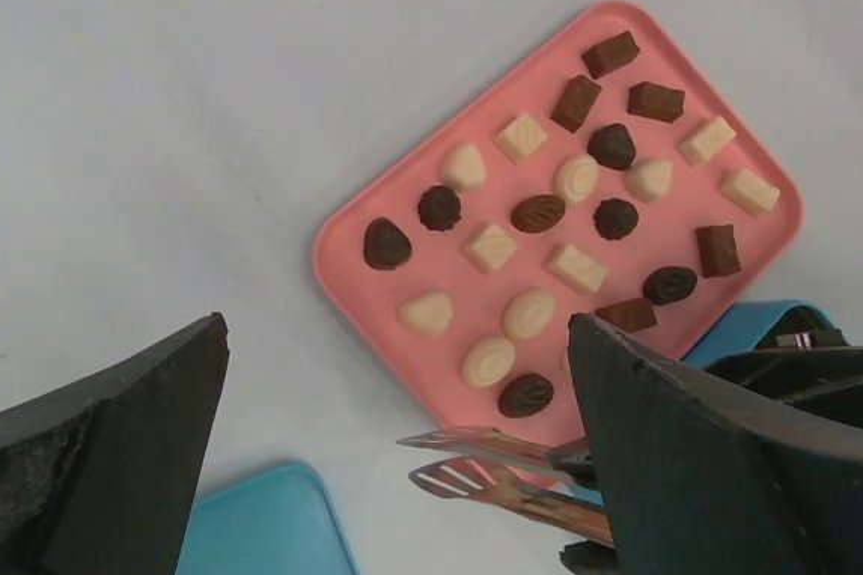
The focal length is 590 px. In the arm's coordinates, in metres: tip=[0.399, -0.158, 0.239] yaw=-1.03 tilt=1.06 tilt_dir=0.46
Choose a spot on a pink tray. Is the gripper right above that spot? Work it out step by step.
Pink tray: pixel (443, 265)
Where the gripper would land: (350, 342)
Error right in the picture ~ 0.060 m
Error up in the picture ~ 0.049 m
Picture right, in the arm's axes = (cos(yaw), sin(yaw)) = (cos(-1.03), sin(-1.03)) = (0.515, -0.857)
Picture up, in the arm's axes = (-sin(yaw), cos(yaw)) = (0.857, 0.515)
Move = error right * picture right + error up * picture up = 0.060 * (0.515, -0.857) + 0.049 * (0.857, 0.515) = (0.073, -0.026) m
Target = tip + move = (0.399, -0.158) + (0.073, -0.026) = (0.472, -0.184) m
Distance to move = sqrt(0.073**2 + (-0.026)**2) = 0.077 m
Lined up (within 0.02 m)? 0.077 >= 0.02, so no
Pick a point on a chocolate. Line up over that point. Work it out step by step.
Chocolate: pixel (538, 214)
Where the gripper would land: (350, 342)
Error right in the picture ~ 0.122 m
Error up in the picture ~ 0.082 m
Picture right, in the arm's axes = (cos(yaw), sin(yaw)) = (cos(-1.03), sin(-1.03)) = (0.515, -0.857)
Picture up, in the arm's axes = (-sin(yaw), cos(yaw)) = (0.857, 0.515)
Move = error right * picture right + error up * picture up = 0.122 * (0.515, -0.857) + 0.082 * (0.857, 0.515) = (0.133, -0.062) m
Target = tip + move = (0.399, -0.158) + (0.133, -0.062) = (0.532, -0.220) m
Distance to move = sqrt(0.133**2 + (-0.062)**2) = 0.147 m
Lined up already (within 0.02 m)? 0.147 >= 0.02, so no
